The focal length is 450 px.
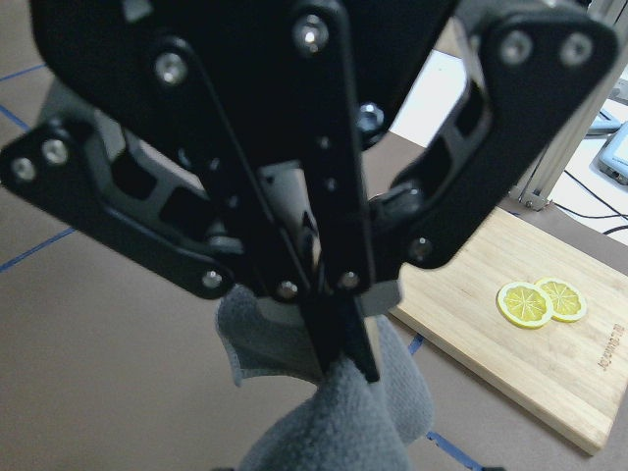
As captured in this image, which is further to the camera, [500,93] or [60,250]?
[60,250]

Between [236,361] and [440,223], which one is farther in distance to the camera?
[236,361]

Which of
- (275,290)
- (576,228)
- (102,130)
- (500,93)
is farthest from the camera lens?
(576,228)

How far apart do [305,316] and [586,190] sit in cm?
89.8

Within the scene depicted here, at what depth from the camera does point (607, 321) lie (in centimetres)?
50.1

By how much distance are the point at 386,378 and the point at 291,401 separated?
0.236 m

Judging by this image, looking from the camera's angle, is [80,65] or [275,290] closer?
[80,65]

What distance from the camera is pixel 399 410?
0.712ft

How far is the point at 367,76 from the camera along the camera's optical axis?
3.67 inches

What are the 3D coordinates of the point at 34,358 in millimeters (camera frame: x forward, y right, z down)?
(429, -266, 118)

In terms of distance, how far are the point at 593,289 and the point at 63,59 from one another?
0.588 m

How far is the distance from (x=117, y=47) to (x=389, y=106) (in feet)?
0.185

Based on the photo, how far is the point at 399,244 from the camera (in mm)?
115

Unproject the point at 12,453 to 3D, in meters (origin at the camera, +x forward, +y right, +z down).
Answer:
(0.369, -0.249, 0.180)

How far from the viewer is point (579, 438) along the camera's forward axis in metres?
0.411

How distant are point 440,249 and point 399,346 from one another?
123mm

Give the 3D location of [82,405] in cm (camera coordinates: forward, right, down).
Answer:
(40.2, -20.6, 15.3)

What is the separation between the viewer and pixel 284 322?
14.5cm

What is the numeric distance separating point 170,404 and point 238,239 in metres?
0.347

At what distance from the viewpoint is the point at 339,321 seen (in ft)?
0.464

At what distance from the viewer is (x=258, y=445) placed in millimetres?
164

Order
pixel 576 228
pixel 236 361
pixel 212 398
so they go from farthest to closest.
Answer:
pixel 576 228 → pixel 212 398 → pixel 236 361

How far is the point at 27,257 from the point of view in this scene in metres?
0.511
